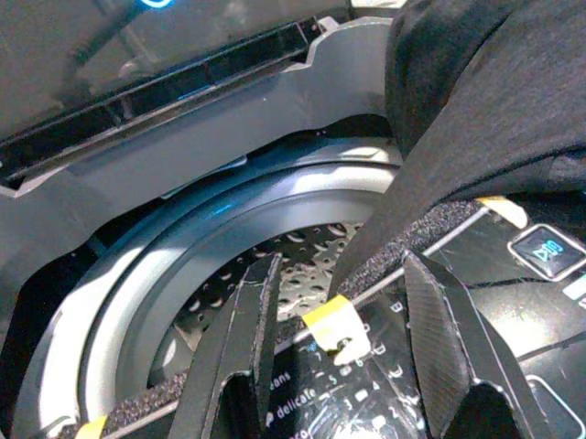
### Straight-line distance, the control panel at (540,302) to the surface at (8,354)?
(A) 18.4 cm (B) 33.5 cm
B

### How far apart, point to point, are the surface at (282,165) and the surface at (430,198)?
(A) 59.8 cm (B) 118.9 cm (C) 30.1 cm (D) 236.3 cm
C

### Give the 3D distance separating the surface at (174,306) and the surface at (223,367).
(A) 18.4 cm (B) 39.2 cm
B

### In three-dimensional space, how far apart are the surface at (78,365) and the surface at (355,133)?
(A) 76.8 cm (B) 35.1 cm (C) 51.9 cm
B

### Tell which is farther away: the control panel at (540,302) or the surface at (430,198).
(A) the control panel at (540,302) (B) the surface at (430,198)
B

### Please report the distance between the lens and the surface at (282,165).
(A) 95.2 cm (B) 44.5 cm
B

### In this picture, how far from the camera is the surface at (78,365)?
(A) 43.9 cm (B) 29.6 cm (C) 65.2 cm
B

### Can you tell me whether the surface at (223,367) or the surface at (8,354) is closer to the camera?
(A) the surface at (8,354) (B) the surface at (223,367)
B

